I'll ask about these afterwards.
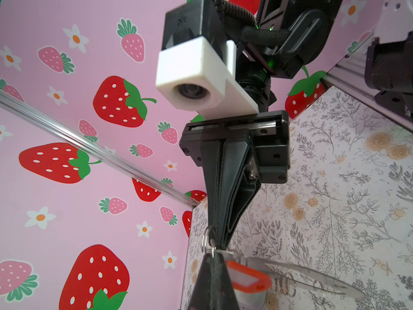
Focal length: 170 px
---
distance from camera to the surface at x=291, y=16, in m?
about 0.183 m
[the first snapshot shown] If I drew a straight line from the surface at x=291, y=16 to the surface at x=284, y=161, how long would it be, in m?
about 0.143 m
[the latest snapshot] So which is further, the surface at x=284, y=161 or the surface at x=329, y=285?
the surface at x=329, y=285
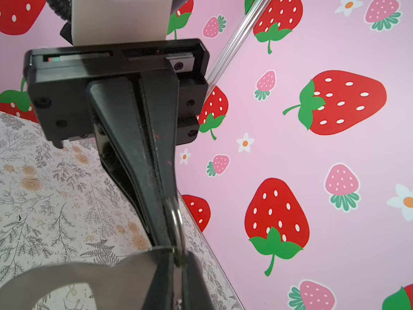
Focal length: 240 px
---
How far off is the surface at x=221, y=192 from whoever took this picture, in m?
about 0.791 m
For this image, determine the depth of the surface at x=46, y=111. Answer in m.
about 0.107 m
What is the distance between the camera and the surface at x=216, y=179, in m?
about 0.816 m
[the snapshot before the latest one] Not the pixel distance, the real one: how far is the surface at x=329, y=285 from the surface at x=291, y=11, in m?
about 0.370 m
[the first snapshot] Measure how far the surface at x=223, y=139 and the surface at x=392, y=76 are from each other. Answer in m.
about 0.278 m
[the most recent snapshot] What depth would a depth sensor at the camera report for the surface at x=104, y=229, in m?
about 0.505 m
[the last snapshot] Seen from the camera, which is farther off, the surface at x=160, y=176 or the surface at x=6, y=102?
the surface at x=6, y=102
